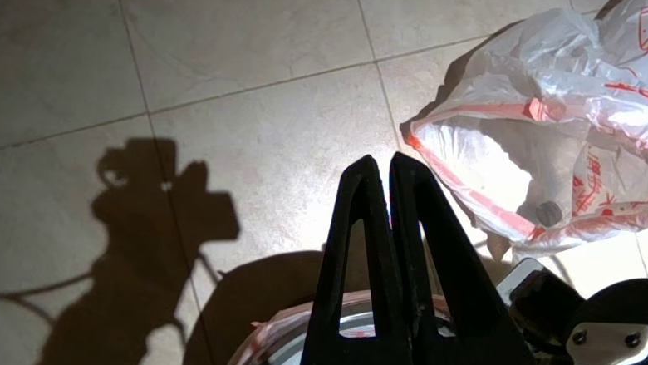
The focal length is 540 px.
Q: How far apart, point to point, are point x=592, y=22 and point x=319, y=209?
1) 3 inches
2) 9 inches
3) 5 inches
4) 17 inches
A: 4
Q: How far does the camera sit from point x=135, y=313?
1) 13 inches
2) 26 inches
A: 2
Q: Report the depth value at point x=5, y=87.
1) 6 inches
2) 27 inches
3) 17 inches
4) 10 inches
A: 2
Q: How far off is point x=592, y=22 from whoever took this picture?
1) 27 inches
2) 44 inches
A: 1
Q: In three-dimensional space, how far apart are point x=5, y=87 and point x=252, y=257?
1) 15 inches
2) 8 inches
3) 26 inches
A: 1
Q: Give me the depth of point x=15, y=332.
1) 26 inches
2) 37 inches
A: 1
Q: Distance of point x=252, y=257 from camera < 20 inches?
1) No
2) Yes
A: 1
Q: Depth reading at point x=282, y=294?
1) 27 inches
2) 51 inches
A: 1
